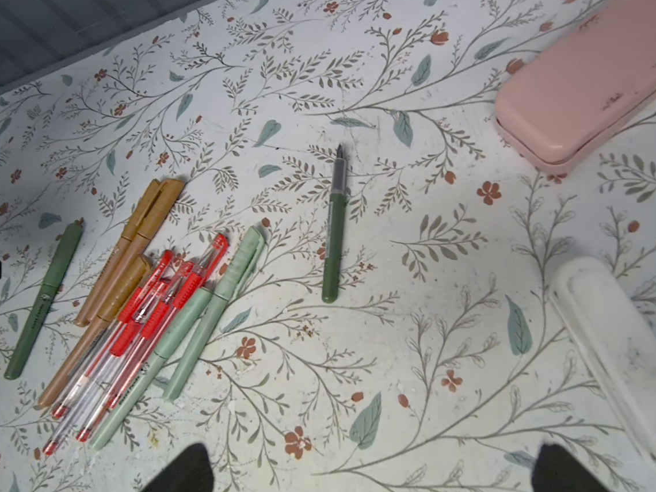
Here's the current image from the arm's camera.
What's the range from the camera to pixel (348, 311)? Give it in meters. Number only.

0.279

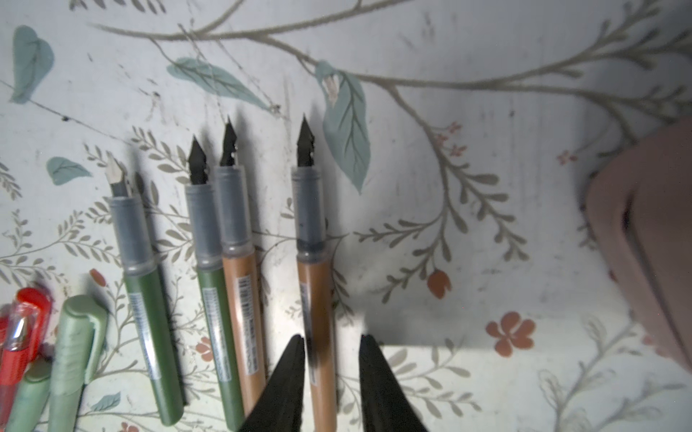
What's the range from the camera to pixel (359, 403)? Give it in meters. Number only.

0.107

